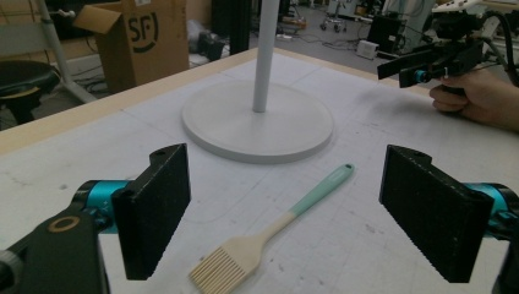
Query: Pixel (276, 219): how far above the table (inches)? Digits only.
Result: 0.0
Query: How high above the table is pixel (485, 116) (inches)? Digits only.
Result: 0.6
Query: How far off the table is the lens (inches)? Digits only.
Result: 7.4
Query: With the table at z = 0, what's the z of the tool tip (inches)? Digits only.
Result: 4.6
